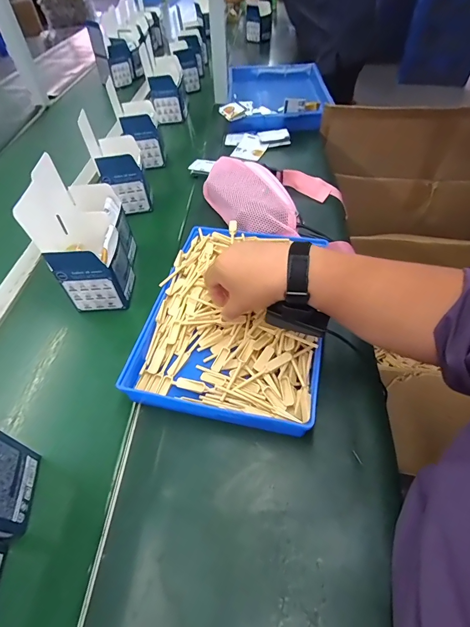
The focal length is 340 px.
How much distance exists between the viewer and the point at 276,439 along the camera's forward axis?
1.288 ft

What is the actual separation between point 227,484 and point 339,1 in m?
1.479

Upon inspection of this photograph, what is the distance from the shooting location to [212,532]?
34.0 centimetres

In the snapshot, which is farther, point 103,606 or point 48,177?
point 48,177

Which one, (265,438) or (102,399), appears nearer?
(265,438)

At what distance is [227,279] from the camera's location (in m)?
0.388

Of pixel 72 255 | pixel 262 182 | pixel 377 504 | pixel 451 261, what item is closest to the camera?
pixel 377 504

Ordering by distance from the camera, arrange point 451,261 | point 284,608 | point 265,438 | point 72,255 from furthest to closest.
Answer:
point 451,261
point 72,255
point 265,438
point 284,608

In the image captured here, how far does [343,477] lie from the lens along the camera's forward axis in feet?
1.177

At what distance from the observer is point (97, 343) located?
540 mm

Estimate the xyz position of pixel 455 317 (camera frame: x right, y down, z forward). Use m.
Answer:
(0.205, 0.004, 0.311)

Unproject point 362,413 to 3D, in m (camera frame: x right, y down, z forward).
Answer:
(0.155, 0.121, 0.407)

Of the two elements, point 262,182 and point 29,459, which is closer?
point 29,459

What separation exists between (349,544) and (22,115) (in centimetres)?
131.5

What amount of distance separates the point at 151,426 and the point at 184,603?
171 mm

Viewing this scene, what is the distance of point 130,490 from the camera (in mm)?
357

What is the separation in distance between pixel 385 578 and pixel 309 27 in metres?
1.590

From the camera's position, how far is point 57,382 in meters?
0.471

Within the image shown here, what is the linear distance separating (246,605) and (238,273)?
318 mm

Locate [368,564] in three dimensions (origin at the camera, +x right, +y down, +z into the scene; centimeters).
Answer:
(12.4, 23.4, 31.2)

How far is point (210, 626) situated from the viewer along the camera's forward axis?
300 millimetres

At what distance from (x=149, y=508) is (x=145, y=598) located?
2.85 inches

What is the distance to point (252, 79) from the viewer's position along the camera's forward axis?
1086 mm
